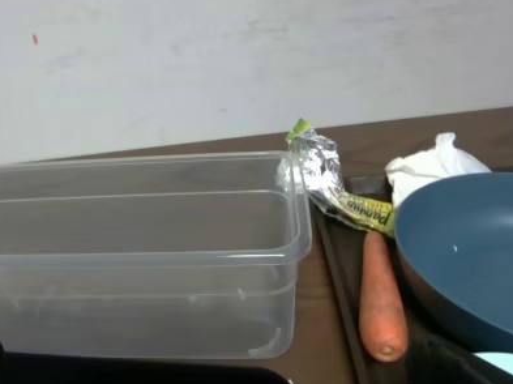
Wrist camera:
**Which of the white tissue at 443,162 and the carrot at 384,336 is at the greater distance from the camera? Return JSON.**
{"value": "white tissue"}

**Across, is the carrot at 384,336 bigger than 2.1 inches? Return JSON.**
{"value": false}

**how far is it the white tissue at 443,162 to the carrot at 384,336
In inches, please. Return JSON.**
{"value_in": 9.7}

